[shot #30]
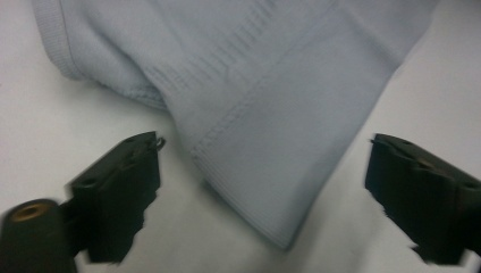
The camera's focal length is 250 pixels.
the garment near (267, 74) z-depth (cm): 13.7
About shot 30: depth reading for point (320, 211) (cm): 11.8
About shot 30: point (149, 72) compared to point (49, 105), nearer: point (149, 72)
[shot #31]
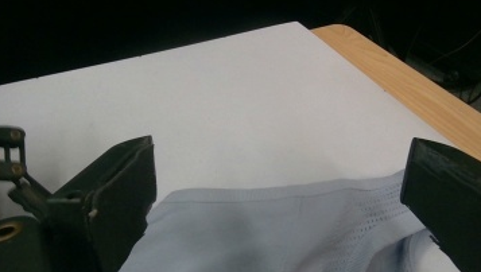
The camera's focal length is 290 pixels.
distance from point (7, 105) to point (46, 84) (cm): 4.7
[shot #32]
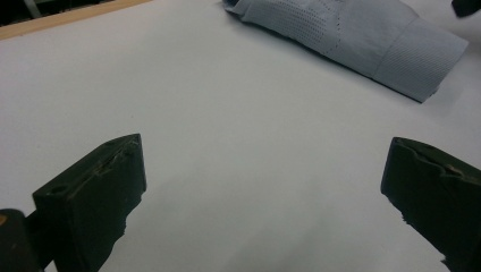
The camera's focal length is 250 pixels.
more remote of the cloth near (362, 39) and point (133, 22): point (133, 22)
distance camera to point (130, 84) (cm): 24.2
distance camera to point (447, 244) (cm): 6.6
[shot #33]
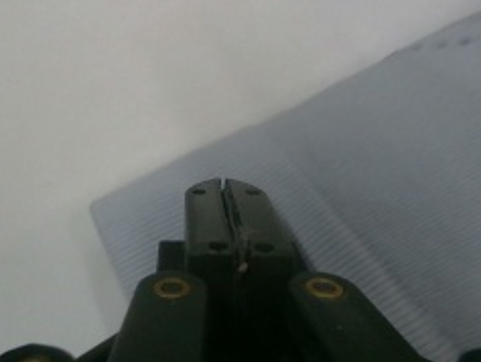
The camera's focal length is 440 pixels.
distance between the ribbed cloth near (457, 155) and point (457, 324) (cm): 6.0
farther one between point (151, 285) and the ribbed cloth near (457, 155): ribbed cloth near (457, 155)
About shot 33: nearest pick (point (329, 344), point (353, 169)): point (329, 344)
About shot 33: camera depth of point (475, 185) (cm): 14.2
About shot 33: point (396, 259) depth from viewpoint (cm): 12.5
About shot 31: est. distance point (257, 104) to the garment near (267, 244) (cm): 16.5
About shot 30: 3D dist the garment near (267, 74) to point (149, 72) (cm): 6.2
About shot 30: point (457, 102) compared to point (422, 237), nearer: point (422, 237)
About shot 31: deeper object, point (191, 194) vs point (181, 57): point (181, 57)
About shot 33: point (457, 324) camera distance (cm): 11.2
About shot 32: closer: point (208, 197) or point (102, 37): point (208, 197)
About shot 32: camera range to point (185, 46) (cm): 29.5
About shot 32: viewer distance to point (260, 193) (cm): 16.5
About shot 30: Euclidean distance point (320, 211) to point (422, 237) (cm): 5.1
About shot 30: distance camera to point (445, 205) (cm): 6.2
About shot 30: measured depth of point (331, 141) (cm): 13.4
